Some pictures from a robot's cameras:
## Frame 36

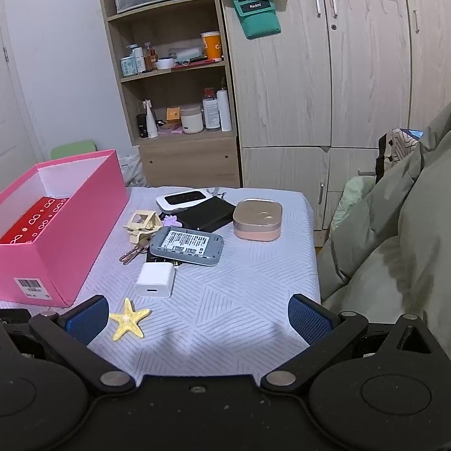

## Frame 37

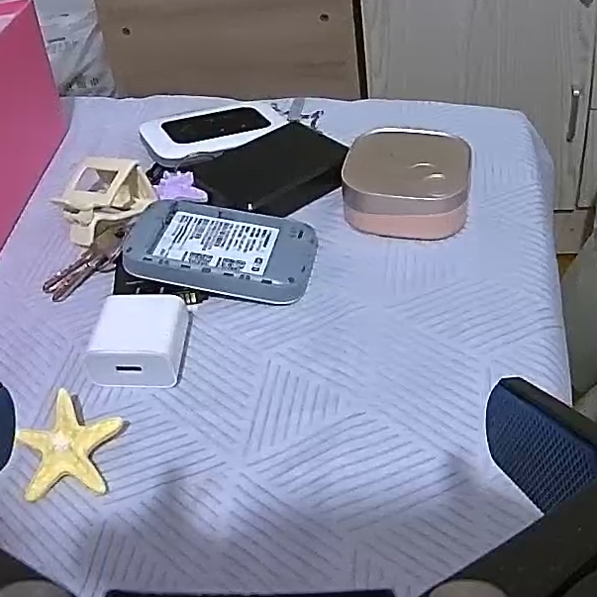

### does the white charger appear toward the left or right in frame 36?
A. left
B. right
A.

